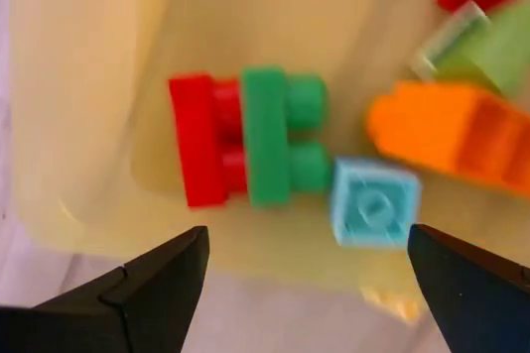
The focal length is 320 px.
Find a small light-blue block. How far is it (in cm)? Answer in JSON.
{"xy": [376, 188], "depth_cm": 14.1}
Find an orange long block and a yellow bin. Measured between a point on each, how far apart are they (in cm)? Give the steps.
Orange long block: at (445, 127), depth ≈ 12.1 cm
Yellow bin: at (101, 49), depth ≈ 18.1 cm
Gap in the image plane ≈ 17.3 cm
Depth gap = 18.1 − 12.1 = 6.0 cm
Distance = √(gap in the image plane² + depth gap²) = √(17.3² + 6.0²) = 18.3 cm
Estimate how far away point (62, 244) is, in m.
0.202
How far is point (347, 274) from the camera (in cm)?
19.5
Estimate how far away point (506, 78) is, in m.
0.120
